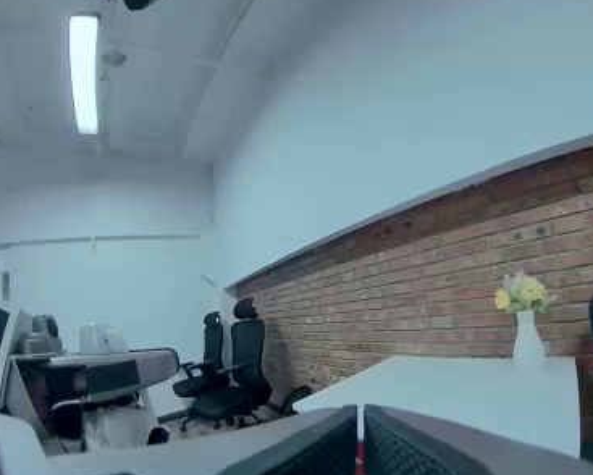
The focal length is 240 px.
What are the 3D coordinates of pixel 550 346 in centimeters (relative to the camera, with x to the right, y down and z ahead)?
(85.5, 34.1, 49.4)

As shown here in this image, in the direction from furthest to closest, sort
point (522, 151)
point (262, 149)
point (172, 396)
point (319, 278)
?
point (172, 396) > point (262, 149) > point (319, 278) > point (522, 151)

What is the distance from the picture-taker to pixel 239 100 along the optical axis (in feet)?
8.817

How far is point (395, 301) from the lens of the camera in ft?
3.627

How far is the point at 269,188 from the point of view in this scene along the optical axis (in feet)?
6.641

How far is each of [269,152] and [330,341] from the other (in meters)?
1.566

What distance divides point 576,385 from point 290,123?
2.076 m

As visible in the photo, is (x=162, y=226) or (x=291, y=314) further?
(x=162, y=226)

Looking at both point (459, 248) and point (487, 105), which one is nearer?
point (487, 105)

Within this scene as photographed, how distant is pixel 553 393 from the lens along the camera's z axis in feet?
1.012

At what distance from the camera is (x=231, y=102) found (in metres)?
2.694

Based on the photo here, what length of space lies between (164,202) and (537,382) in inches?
152.69

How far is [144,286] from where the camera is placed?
2.826 metres

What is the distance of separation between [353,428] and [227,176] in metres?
3.227

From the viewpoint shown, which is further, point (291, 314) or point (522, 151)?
point (291, 314)

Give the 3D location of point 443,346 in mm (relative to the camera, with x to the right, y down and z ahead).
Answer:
(624, 460, 851)

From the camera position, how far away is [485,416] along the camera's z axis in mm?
355

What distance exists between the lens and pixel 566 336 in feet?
1.492

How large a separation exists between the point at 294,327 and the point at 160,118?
2886 mm

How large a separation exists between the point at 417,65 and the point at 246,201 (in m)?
1.865

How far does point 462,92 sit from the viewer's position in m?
0.742

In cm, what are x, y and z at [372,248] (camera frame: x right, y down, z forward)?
(39.9, 4.9, 125.9)

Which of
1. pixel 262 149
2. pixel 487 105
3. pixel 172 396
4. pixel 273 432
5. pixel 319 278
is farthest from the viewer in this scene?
pixel 172 396
